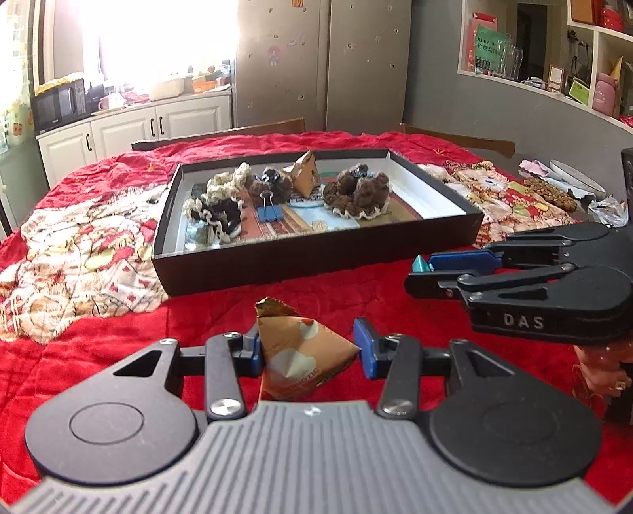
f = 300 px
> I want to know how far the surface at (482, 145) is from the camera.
848 mm.
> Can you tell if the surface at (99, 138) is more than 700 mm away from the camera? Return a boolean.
True
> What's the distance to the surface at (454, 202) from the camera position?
321 mm.
